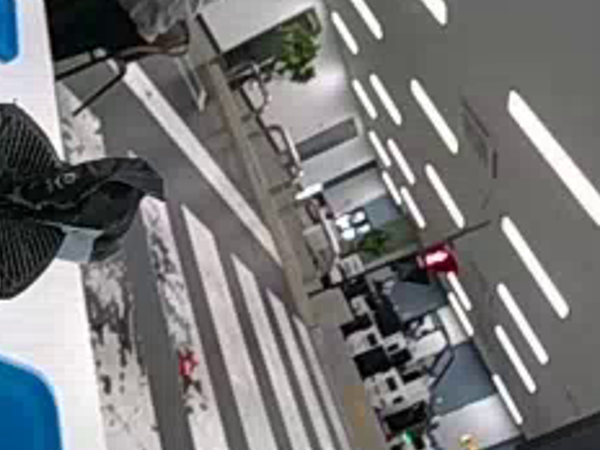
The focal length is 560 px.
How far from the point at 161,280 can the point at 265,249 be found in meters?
3.640

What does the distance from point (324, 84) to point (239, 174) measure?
2863 mm

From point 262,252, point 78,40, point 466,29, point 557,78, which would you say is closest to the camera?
point 78,40

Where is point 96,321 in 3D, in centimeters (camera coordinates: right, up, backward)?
(-79.0, -37.7, -212.8)

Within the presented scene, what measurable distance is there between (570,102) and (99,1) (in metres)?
3.286

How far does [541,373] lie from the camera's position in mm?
8761

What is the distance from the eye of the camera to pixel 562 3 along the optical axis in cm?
352.0

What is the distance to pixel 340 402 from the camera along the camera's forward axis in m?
6.741

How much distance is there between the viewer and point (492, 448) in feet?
42.180

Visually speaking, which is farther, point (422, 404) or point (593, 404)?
point (422, 404)

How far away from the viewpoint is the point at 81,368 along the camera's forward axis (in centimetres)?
53.1

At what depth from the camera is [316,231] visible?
33.231ft

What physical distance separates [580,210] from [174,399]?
3.700 metres

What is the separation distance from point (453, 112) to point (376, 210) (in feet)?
11.734

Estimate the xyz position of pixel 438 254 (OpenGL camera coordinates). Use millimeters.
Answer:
(1653, -351, -7074)

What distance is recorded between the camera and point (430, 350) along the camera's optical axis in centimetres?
1195.6

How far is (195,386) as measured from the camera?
2.820 metres

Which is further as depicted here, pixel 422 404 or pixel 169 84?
pixel 422 404

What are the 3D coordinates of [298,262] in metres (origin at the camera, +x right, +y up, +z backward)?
(-0.042, -0.497, -7.656)

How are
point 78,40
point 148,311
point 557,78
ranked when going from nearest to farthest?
1. point 78,40
2. point 148,311
3. point 557,78

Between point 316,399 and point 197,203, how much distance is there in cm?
238.6

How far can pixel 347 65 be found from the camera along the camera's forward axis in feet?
29.745

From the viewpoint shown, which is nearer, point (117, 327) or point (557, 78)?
point (117, 327)
